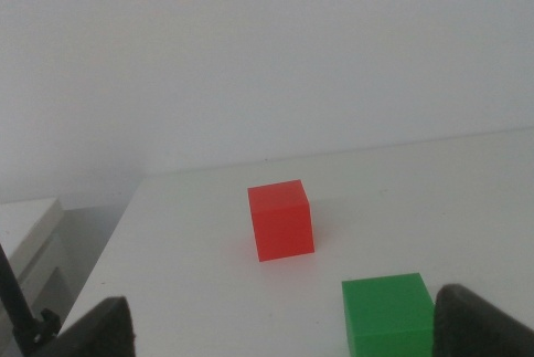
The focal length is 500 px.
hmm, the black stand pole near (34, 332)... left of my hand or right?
left
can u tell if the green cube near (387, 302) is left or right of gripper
right
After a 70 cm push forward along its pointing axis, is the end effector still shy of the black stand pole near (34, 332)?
no
